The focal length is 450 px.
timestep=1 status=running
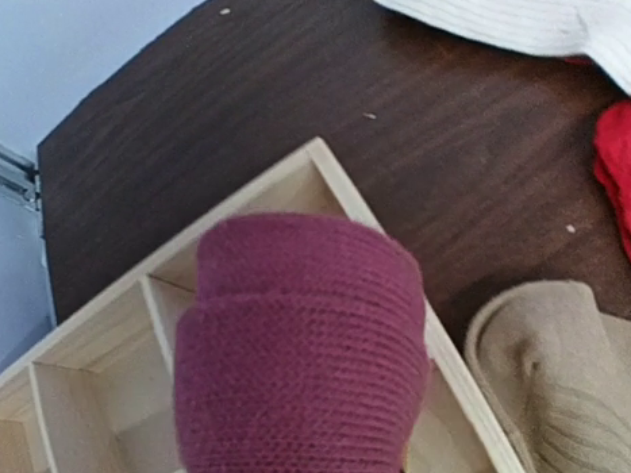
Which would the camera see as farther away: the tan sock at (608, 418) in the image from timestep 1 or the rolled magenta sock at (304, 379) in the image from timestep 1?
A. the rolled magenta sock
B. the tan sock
B

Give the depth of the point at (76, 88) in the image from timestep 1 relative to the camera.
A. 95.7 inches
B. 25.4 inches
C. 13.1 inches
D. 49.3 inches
C

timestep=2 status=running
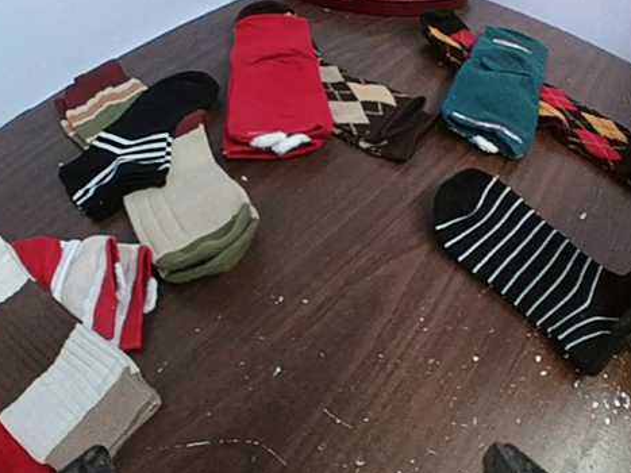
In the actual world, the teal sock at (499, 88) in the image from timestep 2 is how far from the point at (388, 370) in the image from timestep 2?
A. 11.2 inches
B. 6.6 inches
A

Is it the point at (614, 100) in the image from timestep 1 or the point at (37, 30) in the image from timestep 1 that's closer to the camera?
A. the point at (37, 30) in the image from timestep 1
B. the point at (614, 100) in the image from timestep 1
B

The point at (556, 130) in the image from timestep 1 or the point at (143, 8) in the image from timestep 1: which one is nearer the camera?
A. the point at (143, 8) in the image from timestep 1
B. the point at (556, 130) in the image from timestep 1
B

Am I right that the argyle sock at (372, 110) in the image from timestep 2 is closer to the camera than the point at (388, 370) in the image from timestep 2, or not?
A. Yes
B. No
B

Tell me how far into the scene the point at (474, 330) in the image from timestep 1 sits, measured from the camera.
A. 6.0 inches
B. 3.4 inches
A

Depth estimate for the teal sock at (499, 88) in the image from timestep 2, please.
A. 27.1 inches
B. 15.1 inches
B

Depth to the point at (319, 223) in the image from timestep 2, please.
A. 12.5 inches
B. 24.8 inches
A

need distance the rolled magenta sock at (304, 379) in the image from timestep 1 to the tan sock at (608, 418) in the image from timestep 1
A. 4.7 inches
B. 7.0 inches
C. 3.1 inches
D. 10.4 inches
A

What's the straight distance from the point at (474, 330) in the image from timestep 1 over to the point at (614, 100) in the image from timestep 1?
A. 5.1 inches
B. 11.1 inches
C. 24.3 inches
A

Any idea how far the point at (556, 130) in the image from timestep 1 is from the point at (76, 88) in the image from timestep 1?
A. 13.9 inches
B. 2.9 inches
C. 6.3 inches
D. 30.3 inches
A

